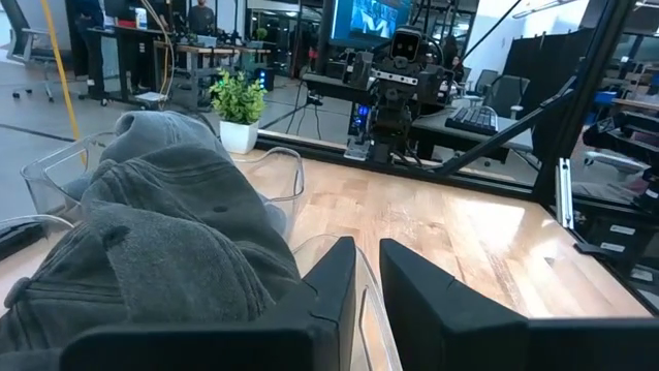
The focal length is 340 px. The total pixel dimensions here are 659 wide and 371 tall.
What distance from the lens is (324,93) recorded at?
116.2 centimetres

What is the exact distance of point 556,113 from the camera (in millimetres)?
699

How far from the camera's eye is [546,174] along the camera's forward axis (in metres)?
0.717

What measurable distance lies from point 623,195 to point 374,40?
2.719 ft

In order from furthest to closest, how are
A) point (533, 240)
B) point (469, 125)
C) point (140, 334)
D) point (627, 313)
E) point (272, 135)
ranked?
point (469, 125) → point (272, 135) → point (533, 240) → point (627, 313) → point (140, 334)

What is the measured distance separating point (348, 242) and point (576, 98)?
770mm

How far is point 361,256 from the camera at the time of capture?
0.428m

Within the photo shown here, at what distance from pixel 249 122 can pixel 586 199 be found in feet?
2.505

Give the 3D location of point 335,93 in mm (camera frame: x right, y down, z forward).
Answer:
(19, -313, 1144)

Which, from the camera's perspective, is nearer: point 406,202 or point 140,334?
point 140,334

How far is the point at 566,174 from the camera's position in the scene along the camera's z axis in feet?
2.248

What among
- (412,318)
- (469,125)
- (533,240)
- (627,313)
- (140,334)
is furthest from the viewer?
(469,125)

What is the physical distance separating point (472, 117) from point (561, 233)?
0.638m

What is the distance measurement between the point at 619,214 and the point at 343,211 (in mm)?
628

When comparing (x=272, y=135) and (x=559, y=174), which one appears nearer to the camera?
(x=559, y=174)

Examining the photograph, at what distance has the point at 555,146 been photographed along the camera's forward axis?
0.701 meters

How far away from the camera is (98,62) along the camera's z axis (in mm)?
3448

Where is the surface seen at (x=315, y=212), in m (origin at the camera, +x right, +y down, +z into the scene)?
(-0.023, 0.043, 0.539)

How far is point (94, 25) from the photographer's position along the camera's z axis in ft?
11.308

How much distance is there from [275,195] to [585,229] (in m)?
0.686

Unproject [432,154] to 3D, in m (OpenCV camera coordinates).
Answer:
(0.318, -0.096, 1.036)

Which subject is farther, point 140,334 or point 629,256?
point 629,256

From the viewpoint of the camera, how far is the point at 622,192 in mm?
803
